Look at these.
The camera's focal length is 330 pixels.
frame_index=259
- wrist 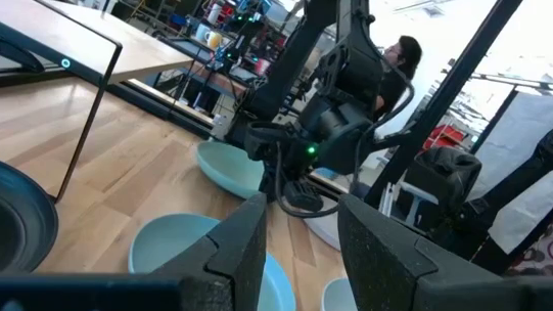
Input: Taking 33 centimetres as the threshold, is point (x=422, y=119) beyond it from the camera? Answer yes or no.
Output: yes
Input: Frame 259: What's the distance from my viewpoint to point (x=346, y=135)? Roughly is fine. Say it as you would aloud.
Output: forty centimetres
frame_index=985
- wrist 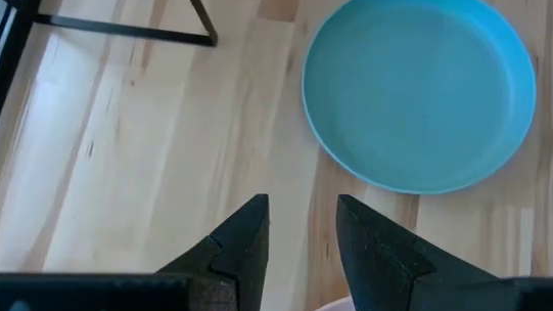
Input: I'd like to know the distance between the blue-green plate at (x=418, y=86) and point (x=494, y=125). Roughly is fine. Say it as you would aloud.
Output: seven centimetres
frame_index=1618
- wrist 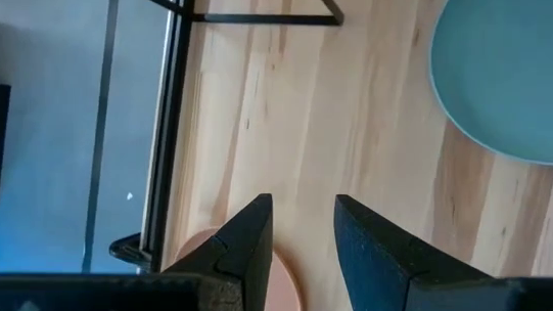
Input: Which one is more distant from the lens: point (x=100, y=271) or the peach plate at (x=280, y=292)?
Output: point (x=100, y=271)
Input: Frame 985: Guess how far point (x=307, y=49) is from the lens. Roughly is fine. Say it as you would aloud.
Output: twenty-nine centimetres
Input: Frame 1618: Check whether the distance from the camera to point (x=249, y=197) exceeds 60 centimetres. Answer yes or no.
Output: no
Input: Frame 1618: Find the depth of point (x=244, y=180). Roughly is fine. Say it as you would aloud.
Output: forty-one centimetres
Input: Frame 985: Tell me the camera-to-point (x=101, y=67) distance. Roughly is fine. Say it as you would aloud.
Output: thirty-three centimetres
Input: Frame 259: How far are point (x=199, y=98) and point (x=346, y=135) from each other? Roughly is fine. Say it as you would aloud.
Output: one hundred fifty-three centimetres
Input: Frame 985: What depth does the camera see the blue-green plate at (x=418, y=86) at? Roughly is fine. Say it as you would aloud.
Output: twenty-nine centimetres
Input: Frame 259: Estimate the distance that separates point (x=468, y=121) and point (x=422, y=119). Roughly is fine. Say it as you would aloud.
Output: three hundred sixty-seven centimetres
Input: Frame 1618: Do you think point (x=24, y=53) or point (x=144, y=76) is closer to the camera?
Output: point (x=144, y=76)
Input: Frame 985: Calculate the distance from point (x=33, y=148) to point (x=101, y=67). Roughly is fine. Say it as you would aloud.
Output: ten centimetres
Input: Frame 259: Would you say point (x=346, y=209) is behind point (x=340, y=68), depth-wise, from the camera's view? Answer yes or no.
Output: no
